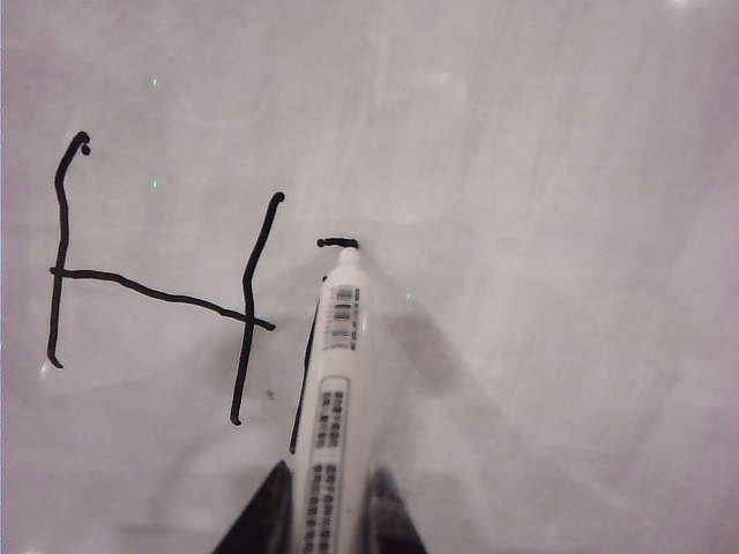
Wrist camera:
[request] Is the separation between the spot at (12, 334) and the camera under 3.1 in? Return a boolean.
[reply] false
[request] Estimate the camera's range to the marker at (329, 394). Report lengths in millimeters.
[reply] Depth: 106 mm.
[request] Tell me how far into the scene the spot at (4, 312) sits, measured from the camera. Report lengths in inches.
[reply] I'd estimate 7.2 in.
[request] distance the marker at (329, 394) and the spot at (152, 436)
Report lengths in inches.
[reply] About 4.8 in apart.
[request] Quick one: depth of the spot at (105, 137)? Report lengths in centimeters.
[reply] The camera is 16.2 cm from the spot at (105, 137).
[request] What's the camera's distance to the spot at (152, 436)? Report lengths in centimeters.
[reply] That's 19.6 cm.
